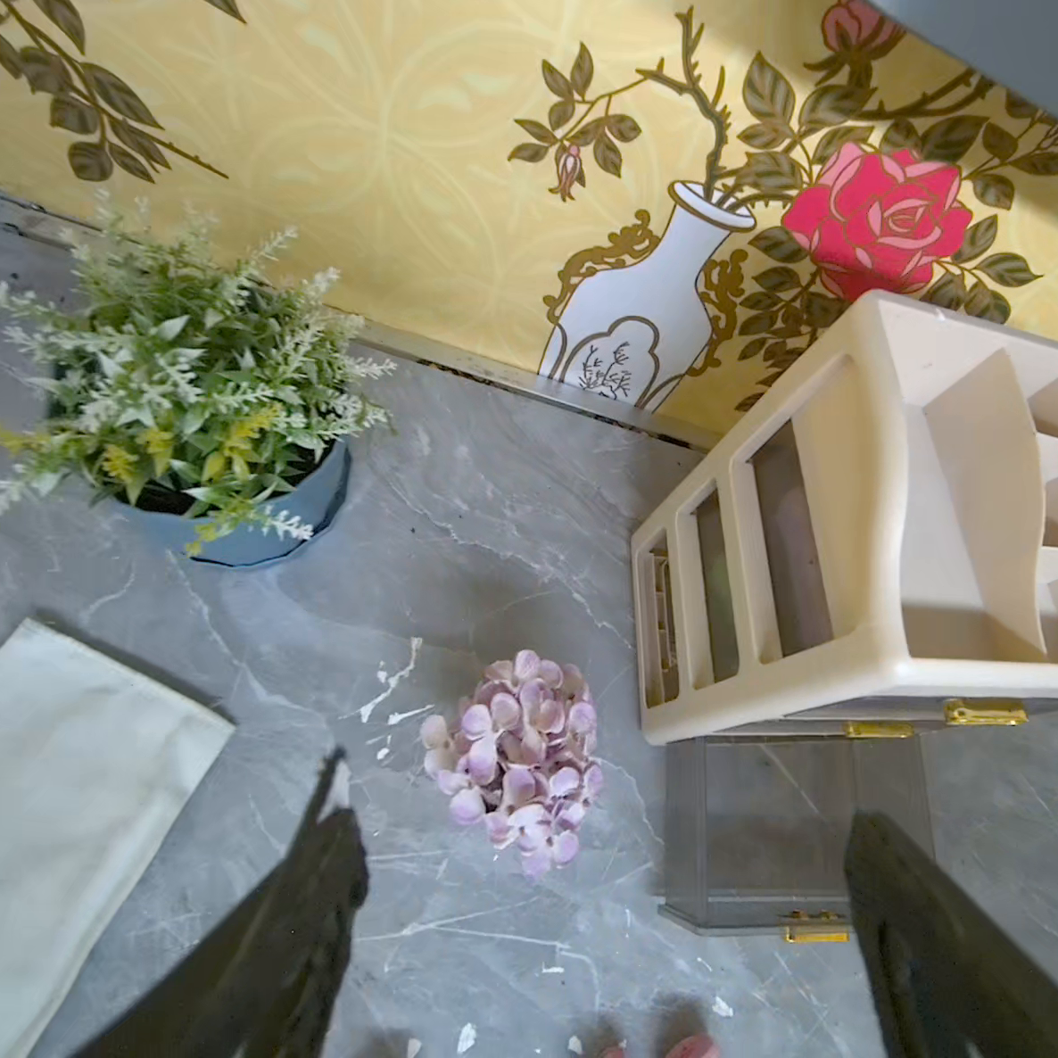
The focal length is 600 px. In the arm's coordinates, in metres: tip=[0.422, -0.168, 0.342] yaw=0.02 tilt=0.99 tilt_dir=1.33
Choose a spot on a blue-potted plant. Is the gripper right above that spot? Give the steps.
Blue-potted plant: at (189, 395)
Going straight down, the gripper lands at: (405, 837)
Error right in the image ~ -0.122 m
Error up in the image ~ 0.151 m
Image right, in the arm's axes = (cos(yaw), sin(yaw)) = (cos(0.02), sin(0.02)) = (1.000, 0.020)
Image up, in the arm's axes = (-sin(yaw), cos(yaw)) = (-0.020, 1.000)
Move = error right * image right + error up * image up = -0.122 * (1.000, 0.020) + 0.151 * (-0.020, 1.000) = (-0.125, 0.149) m
Target = tip + move = (0.422, -0.168) + (-0.125, 0.149) = (0.297, -0.019) m
Distance to move = sqrt((-0.125)**2 + 0.149**2) = 0.194 m
Lined up (within 0.02 m)? 0.194 >= 0.02, so no
